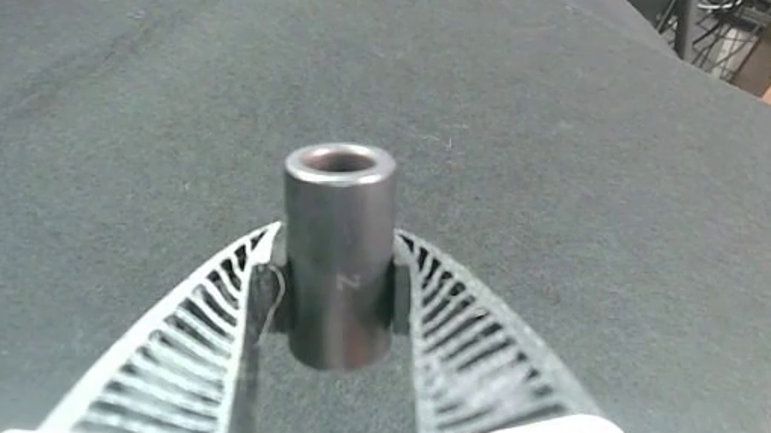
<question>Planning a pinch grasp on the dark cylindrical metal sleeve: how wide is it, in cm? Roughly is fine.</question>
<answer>2 cm.</answer>
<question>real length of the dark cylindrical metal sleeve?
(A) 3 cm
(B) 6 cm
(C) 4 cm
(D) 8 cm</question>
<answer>(C) 4 cm</answer>
